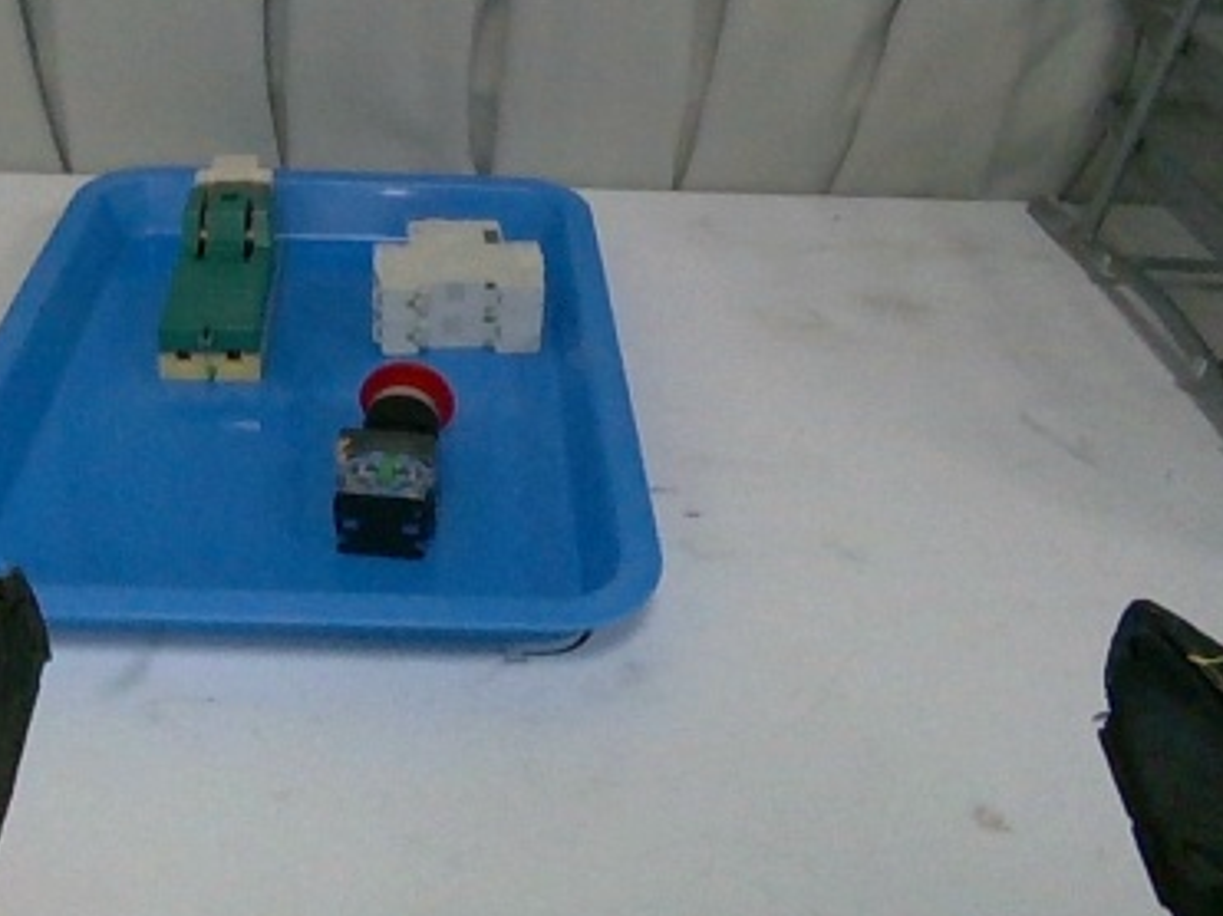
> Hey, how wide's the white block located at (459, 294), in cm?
7.6 centimeters
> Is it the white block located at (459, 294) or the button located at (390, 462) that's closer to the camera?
The button
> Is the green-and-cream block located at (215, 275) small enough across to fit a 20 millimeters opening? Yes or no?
No
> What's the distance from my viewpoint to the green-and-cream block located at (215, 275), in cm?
60.3 centimeters
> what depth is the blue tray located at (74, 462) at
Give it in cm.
52.6 centimeters
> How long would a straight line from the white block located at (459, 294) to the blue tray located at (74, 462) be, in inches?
7.1 inches
